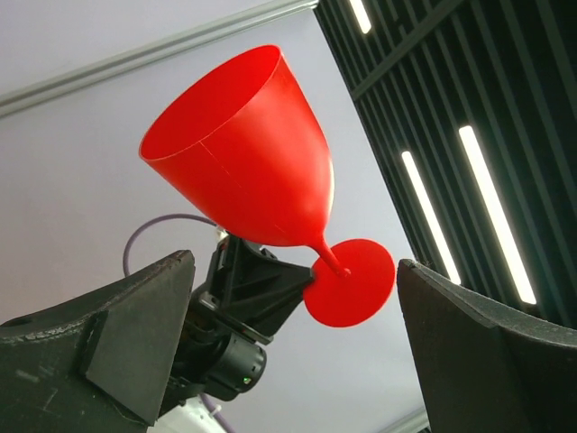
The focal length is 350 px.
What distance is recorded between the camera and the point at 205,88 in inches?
8.09

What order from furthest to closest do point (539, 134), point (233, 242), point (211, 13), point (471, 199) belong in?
point (471, 199) > point (539, 134) > point (211, 13) > point (233, 242)

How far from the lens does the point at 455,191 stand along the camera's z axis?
2.536 meters

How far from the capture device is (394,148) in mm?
3057

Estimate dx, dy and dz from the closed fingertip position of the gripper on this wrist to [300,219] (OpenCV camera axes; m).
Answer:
(0.004, -0.019, 0.042)

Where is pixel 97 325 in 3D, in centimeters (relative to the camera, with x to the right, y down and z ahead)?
(-4.5, 2.4, 8.0)

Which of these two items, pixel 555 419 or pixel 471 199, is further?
pixel 471 199

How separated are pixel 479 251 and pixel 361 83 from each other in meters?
1.674

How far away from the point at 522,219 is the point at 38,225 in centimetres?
230.0

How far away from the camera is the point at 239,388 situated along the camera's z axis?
0.392m

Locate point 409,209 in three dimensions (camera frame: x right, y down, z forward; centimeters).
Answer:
(107.2, -9.3, 326.2)

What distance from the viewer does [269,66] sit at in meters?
0.180

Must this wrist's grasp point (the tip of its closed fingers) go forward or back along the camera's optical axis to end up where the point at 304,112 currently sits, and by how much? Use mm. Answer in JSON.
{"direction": "forward", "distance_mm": 28}

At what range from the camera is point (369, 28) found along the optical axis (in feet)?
8.494

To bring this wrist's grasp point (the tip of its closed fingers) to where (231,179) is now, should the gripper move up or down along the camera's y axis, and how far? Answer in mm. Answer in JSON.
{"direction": "up", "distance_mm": 37}

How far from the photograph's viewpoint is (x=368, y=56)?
2778 millimetres

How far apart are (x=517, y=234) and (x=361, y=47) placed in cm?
183.3

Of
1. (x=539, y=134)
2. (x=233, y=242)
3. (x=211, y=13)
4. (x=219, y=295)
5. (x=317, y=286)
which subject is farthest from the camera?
(x=539, y=134)

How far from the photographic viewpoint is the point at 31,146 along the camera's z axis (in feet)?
2.304

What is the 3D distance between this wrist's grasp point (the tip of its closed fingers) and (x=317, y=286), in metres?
0.127

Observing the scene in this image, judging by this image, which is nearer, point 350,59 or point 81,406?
point 81,406

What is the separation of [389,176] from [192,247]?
9.288 feet

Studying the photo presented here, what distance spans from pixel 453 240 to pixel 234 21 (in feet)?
8.464

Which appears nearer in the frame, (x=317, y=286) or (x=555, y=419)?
(x=555, y=419)

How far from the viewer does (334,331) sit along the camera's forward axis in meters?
0.815

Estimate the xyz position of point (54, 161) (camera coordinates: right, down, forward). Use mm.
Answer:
(-490, -118, 711)

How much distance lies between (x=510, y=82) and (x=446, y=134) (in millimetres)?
638
